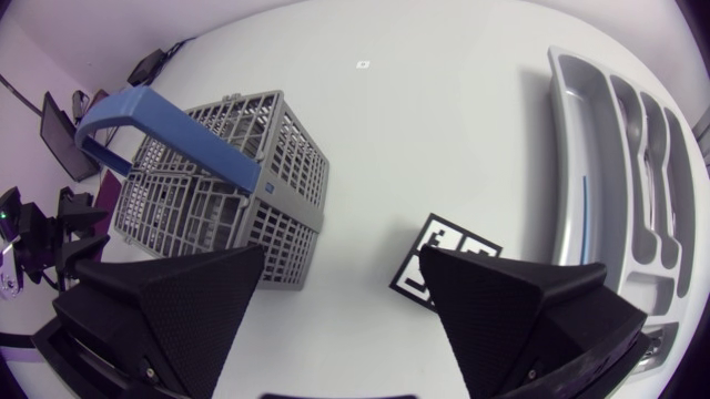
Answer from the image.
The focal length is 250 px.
Tell me whether the basket located at (x=211, y=190) is closer to the camera than the spot at pixel (x=223, y=261). Answer yes or no.
No.
Range to the spot at pixel (x=392, y=121)?
28 centimeters.
Any idea how far the basket located at (x=211, y=190) is from the spot at pixel (x=352, y=327)?
17 centimeters.
